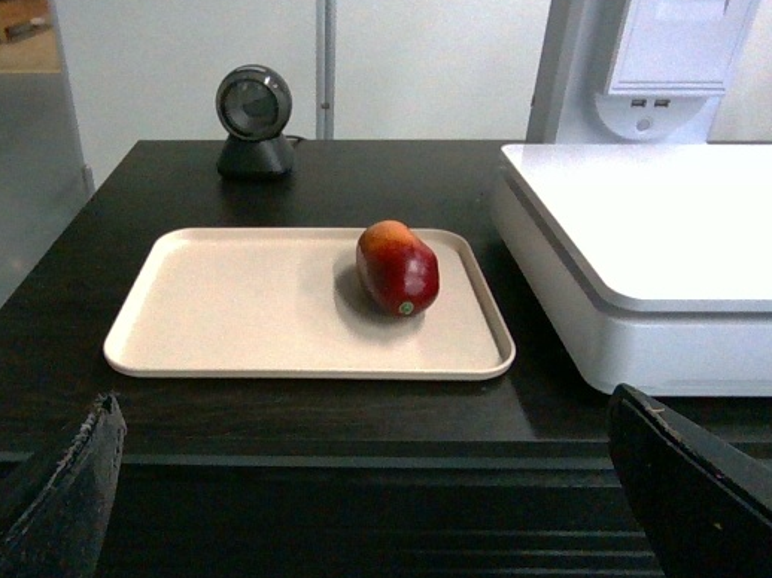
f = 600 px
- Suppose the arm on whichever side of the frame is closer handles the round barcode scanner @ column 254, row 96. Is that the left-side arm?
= yes
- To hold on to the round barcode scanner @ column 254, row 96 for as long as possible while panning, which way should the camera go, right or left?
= left
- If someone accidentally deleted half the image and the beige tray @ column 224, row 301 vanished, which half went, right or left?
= left
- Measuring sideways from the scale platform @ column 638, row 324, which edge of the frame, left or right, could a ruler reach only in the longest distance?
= left
